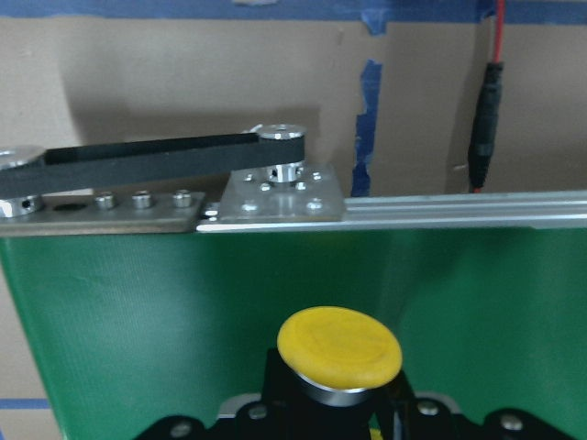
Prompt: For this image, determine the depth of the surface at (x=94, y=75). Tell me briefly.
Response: Around 198 mm.

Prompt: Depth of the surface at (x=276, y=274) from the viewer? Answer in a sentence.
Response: I'd say 162 mm.

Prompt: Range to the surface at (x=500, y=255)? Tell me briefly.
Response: Maybe 159 mm.

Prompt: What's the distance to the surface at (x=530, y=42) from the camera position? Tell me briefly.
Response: About 198 mm from the camera.

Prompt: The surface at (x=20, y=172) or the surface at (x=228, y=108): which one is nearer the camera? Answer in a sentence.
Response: It looks like the surface at (x=20, y=172) is nearer.

